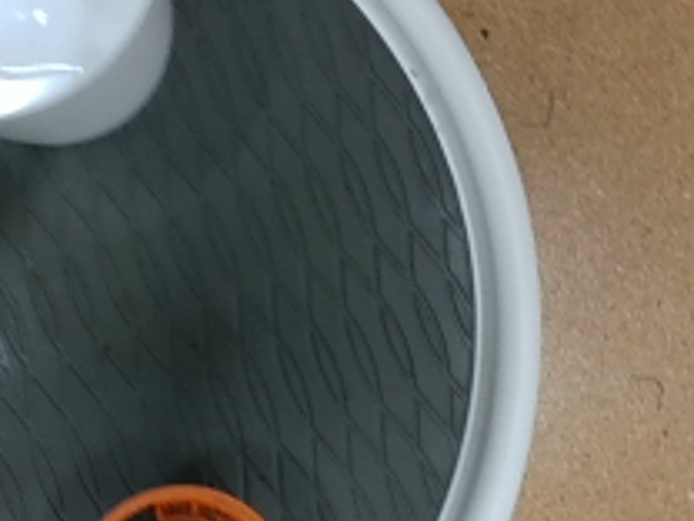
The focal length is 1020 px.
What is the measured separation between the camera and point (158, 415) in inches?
10.75

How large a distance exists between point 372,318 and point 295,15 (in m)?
0.09

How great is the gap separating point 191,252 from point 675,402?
27.7 cm

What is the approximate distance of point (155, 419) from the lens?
27.3 cm

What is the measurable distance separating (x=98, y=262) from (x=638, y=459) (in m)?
0.29

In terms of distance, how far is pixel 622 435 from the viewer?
46.4cm

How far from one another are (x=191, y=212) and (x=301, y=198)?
30 mm

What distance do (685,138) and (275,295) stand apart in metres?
0.27

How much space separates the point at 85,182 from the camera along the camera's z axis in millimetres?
274

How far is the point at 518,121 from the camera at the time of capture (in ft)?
1.52

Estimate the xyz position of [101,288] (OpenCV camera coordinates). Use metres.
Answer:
(-0.066, 0.008, 0.273)

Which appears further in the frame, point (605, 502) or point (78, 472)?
point (605, 502)

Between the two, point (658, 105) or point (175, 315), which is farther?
point (658, 105)

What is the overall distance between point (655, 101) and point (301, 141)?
0.812ft

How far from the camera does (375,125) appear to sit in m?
0.28

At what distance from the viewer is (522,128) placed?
464 millimetres

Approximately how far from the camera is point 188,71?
277 millimetres

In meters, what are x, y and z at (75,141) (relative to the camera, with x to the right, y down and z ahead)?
(-0.073, -0.032, 0.271)

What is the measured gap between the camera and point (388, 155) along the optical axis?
0.921 feet

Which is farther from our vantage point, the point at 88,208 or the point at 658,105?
the point at 658,105

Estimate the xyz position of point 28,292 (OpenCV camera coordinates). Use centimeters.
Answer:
(-8.6, 0.9, 27.1)
